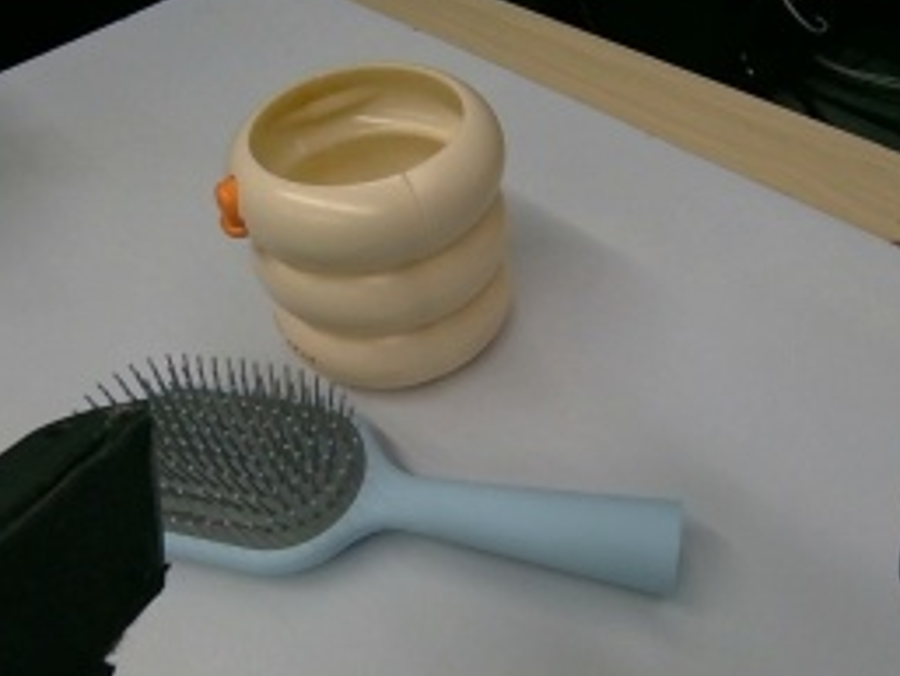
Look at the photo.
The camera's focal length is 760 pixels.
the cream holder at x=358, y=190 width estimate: 0.101 meters
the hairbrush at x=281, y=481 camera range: 0.267 meters
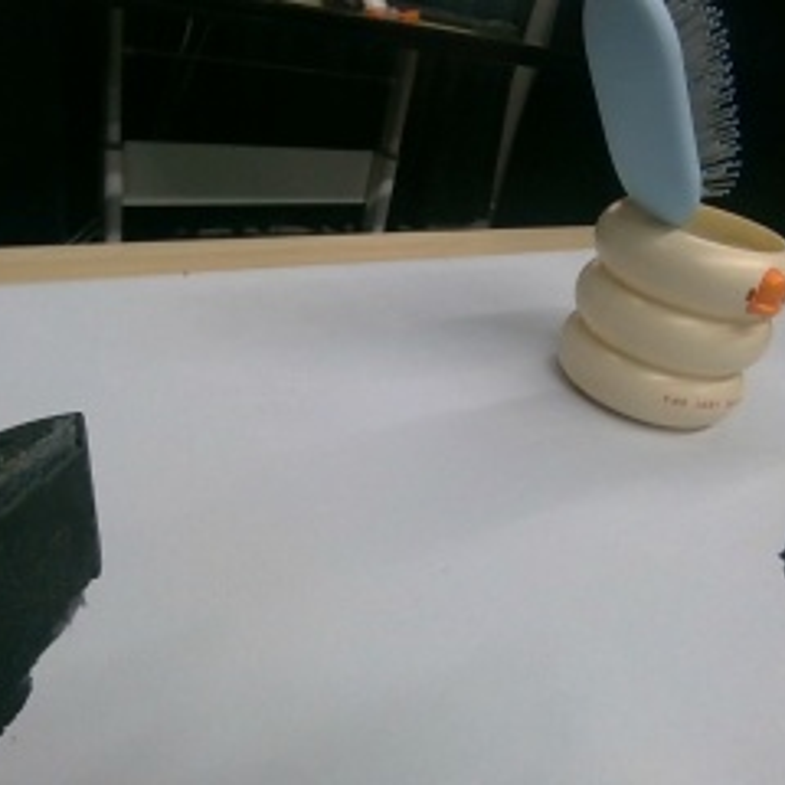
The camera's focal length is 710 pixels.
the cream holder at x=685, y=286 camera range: 0.331 meters
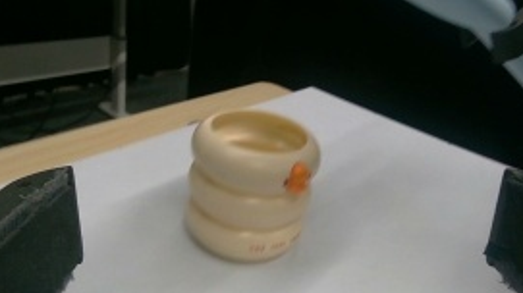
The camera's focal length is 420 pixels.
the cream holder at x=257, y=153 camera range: 0.297 meters
